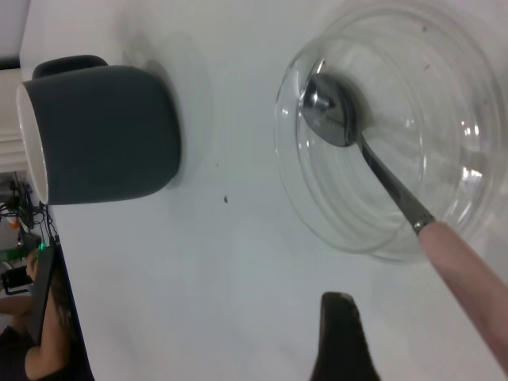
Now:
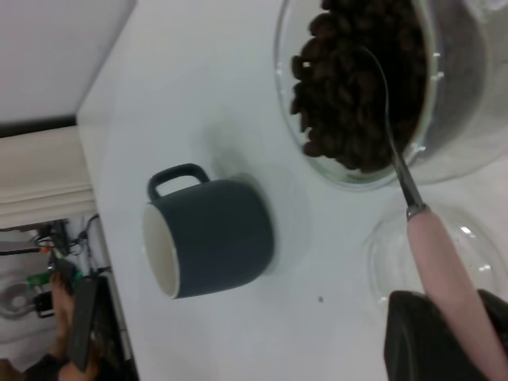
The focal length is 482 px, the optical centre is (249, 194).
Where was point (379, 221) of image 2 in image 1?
[281, 70]
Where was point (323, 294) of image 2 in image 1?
[229, 193]
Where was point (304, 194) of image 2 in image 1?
[206, 65]
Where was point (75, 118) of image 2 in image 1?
[17, 59]
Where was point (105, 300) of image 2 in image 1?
[63, 268]
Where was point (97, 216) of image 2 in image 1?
hidden
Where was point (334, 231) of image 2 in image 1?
[237, 104]
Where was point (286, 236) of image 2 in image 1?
[192, 130]
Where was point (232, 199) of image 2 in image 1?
[125, 82]
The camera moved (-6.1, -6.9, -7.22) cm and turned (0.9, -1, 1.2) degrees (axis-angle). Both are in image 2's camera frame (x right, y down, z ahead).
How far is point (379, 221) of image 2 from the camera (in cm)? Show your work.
Same point in image 1: (281, 70)
Lens distortion: small
Without the rotation = (281, 70) rotated by (-0.9, 1, -1.2) degrees = (287, 77)
Parallax in y = 77 - 221 = -144 px
Pixels from centre = 77 - 194 = -117 px
Depth = (focal length * move down - pixels from centre * move ahead) / parallax = (482 * (-6.9) - (-117) * (-7.22)) / (-144) = (-3325.8 - 844.74) / (-144) = -4170.54 / (-144) = 29.0 cm
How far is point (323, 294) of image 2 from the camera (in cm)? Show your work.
Same point in image 1: (229, 193)
Lens distortion: small
Without the rotation = (229, 193) rotated by (-0.9, 1, -1.2) degrees = (237, 201)
Parallax in y = 201 - 294 = -93 px
Pixels from centre = 201 - 194 = 7 px
Depth = (focal length * move down - pixels from centre * move ahead) / parallax = (482 * (-6.9) - 7 * (-7.22)) / (-93) = (-3325.8 - (-50.54)) / (-93) = -3275.26 / (-93) = 35.2 cm
